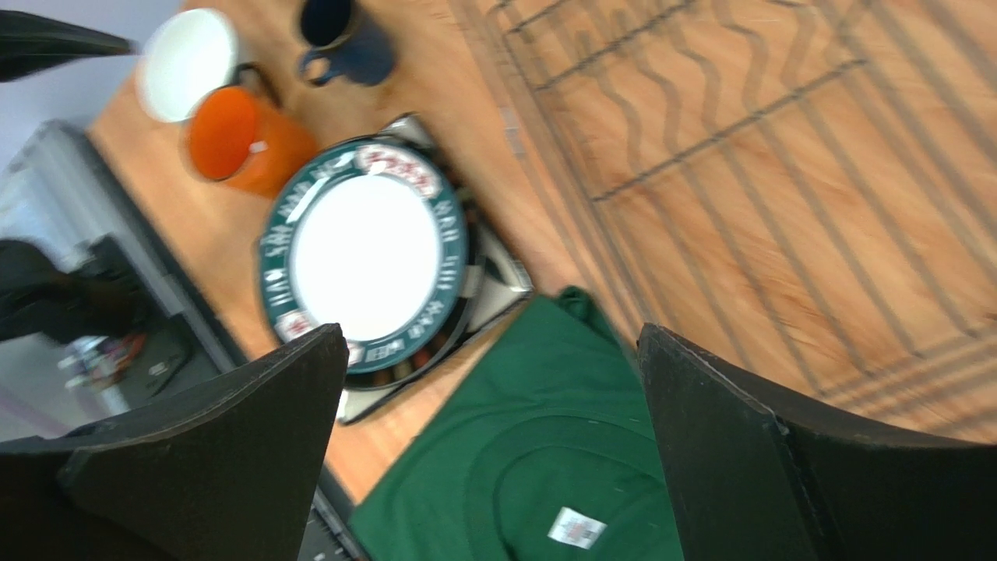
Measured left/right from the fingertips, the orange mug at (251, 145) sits 0.22 m left.
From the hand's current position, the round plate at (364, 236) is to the left.
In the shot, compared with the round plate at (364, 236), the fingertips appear lower.
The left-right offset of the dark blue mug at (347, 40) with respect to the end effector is 0.12 m left.
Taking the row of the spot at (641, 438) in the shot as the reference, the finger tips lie above it.
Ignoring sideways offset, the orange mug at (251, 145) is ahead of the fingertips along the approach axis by 0.30 m.
